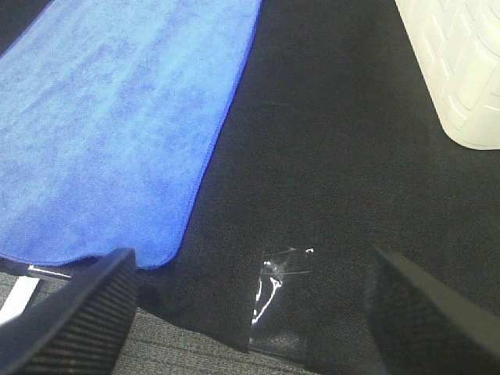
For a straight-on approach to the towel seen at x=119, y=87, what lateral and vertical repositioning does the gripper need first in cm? Left: 15.0 centimeters, then up: 0.0 centimeters
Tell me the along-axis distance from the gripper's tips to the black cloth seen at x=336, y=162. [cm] About 28.2 centimeters
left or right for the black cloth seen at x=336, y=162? Right
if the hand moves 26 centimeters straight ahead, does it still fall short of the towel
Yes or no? Yes
